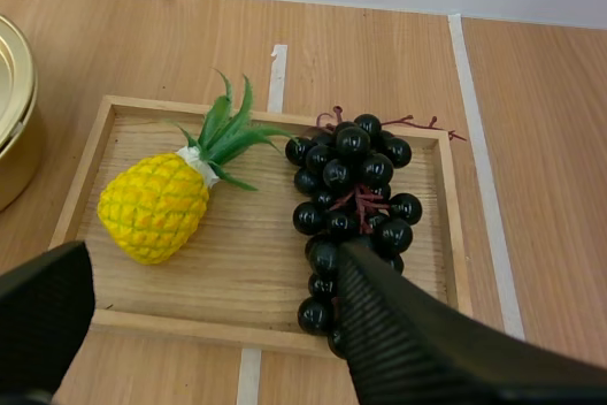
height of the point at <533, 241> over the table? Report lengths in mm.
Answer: ~0mm
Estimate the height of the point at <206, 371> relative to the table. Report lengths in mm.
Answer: ~0mm
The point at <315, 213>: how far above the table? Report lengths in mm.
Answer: ~40mm
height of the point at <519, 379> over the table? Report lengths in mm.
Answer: ~241mm
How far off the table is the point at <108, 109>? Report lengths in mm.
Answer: ~24mm
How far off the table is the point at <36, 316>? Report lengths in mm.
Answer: ~204mm
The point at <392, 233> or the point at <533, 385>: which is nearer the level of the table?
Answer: The point at <392, 233>
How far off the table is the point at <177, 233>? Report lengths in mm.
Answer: ~48mm
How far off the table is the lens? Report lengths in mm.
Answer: ~301mm
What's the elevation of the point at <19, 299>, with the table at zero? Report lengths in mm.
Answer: ~212mm
